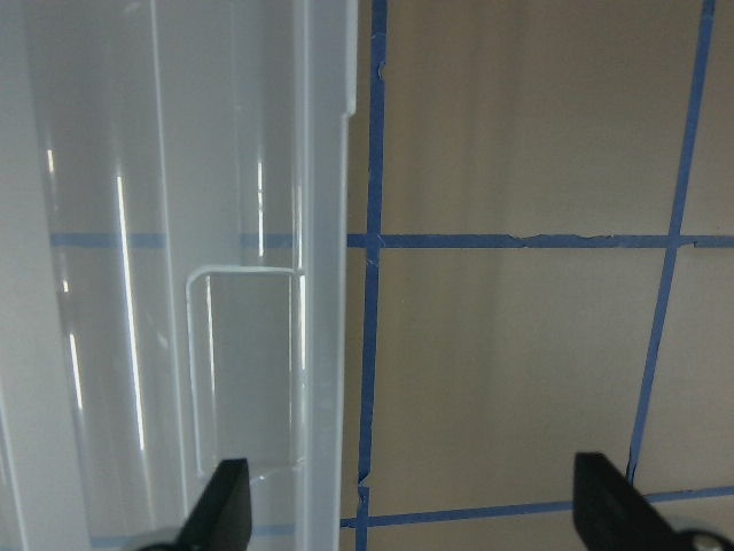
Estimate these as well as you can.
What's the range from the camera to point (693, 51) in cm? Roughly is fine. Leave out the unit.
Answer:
38
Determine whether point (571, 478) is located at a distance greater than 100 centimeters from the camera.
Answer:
No.
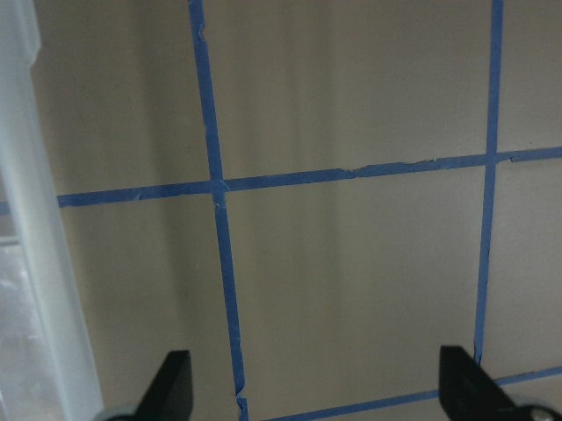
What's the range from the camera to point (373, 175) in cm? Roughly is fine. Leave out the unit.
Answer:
35
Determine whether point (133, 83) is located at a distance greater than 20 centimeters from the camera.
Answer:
Yes.
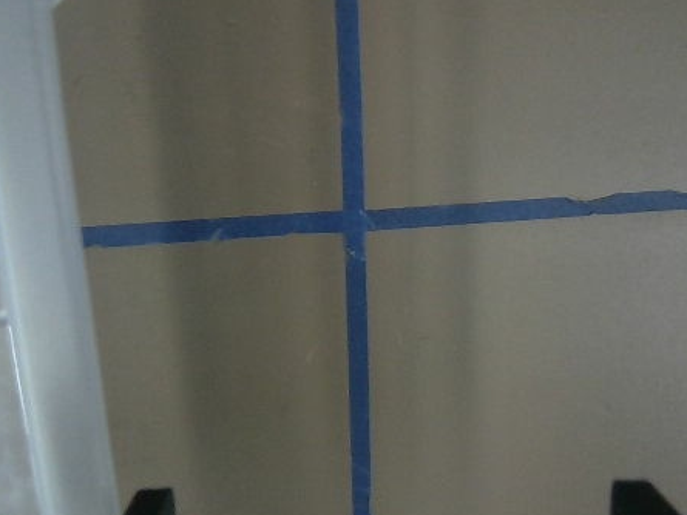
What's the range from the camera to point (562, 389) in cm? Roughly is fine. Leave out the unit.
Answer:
37
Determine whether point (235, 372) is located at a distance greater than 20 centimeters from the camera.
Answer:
Yes.
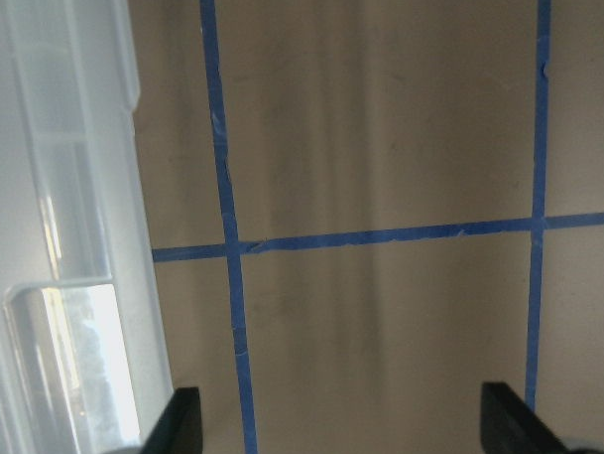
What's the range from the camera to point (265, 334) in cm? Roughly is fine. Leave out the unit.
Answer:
36
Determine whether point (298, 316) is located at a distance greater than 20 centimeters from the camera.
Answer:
Yes.
